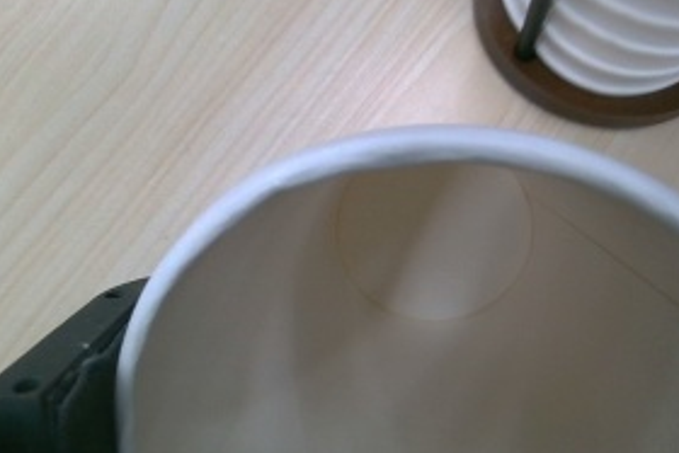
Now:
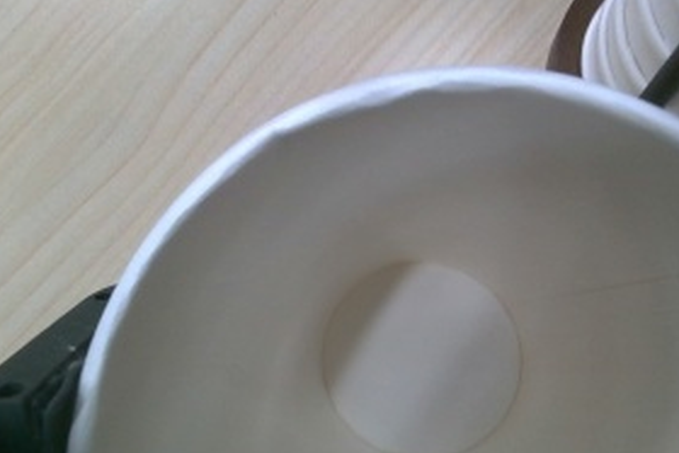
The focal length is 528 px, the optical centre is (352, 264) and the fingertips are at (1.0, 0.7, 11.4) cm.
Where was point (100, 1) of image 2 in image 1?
out of view
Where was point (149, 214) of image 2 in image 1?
[143, 127]
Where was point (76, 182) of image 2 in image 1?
[77, 105]
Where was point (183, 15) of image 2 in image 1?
out of view
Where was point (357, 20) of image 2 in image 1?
out of view
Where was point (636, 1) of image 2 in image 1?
out of view
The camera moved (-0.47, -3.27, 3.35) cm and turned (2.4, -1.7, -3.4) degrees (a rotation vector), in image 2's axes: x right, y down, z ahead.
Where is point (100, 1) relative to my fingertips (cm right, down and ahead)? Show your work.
Match in image 1: out of view, so can't triangulate
Estimated depth: about 19.1 cm
Right of the camera = (x - centre x) * depth / focal length = (100 - 352) * 19.1 / 528 = -9.1 cm
Down from the camera = (y - centre y) * depth / focal length = (1 - 264) * 19.1 / 528 = -9.5 cm
Offset = (right, down, depth) - fingertips = (-9.1, -9.5, 19.1) - (1.0, 0.7, 11.4) = (-10.1, -10.2, 7.7) cm
If I closed now, would that point be between the fingertips? no
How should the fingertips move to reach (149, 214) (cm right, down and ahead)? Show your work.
Match in image 1: (143, 127)
Lens distortion: small
With the camera's turn undone = (143, 127) rotated by (-2.4, 1.7, 3.4) degrees = (171, 140)
Disparity in y = 140 - 214 = -74 px
Pixels from centre = 140 - 264 = -124 px
Depth = (focal length * move down - pixels from centre * move ahead) / disparity = (528 * (-3.27) - (-124) * 3.35) / (-74) = (-1726.56 - (-415.4)) / (-74) = -1311.16 / (-74) = 17.7 cm
Right of the camera = (x - centre x) * depth / focal length = (149 - 352) * 17.7 / 528 = -6.8 cm
Down from the camera = (y - centre y) * depth / focal length = (214 - 264) * 17.7 / 528 = -1.7 cm
Offset = (right, down, depth) - fingertips = (-6.8, -1.7, 17.7) - (1.0, 0.7, 11.4) = (-7.8, -2.4, 6.3) cm
If I closed now, would that point be between the fingertips? no
